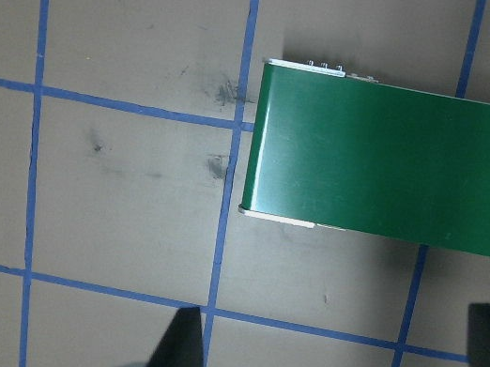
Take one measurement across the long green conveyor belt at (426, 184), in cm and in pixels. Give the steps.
Actual size ≈ 14.6 cm
Opposite edges: (416, 242), (443, 96)
Apparent size = √((443 - 416)² + (242 - 96)²) = 148 px
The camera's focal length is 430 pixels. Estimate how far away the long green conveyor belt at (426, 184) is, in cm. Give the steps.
Distance from the camera = focal length · actual size / apparent size = 430 · 14.6 / 148 = 42.4 cm
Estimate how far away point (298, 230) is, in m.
0.52
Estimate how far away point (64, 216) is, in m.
0.54
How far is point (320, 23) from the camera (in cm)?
47.8
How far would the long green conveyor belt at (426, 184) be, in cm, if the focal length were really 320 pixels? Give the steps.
Distance from the camera = focal length · actual size / apparent size = 320 · 14.6 / 148 = 31.6 cm
